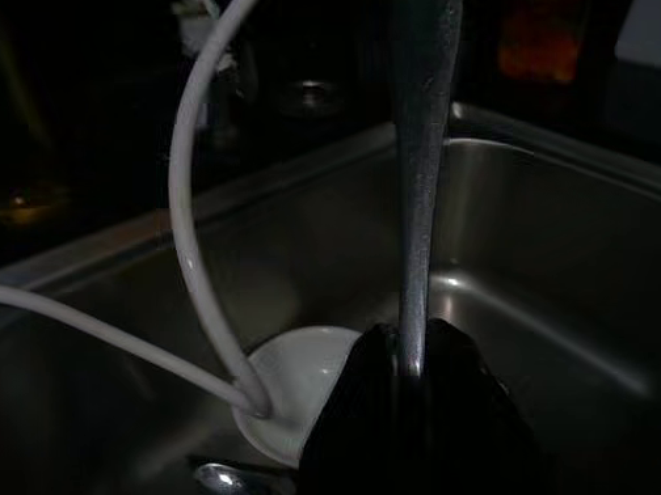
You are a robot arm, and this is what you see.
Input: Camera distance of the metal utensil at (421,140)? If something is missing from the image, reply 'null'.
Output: 0.095 m
